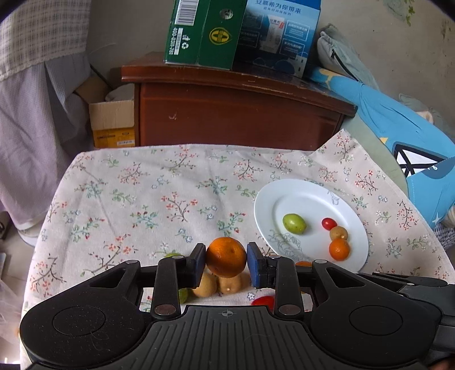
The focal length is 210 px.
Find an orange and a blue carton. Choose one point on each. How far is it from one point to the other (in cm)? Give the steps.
Orange: pixel (225, 255), depth ≈ 14.2 cm
Blue carton: pixel (277, 32), depth ≈ 45.2 cm
Difference in the image plane ≈ 51.6 cm
Depth difference = 45.2 - 14.2 = 31.0 cm
Straight-line distance = √(difference in the image plane² + depth difference²) = √(51.6² + 31.0²) = 60.2 cm
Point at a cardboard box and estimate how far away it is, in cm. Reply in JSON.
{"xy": [204, 28], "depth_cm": 25.6}
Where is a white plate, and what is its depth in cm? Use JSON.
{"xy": [280, 198], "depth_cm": 34.6}
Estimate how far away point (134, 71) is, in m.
0.276
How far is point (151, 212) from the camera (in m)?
0.283
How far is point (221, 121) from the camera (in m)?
0.390
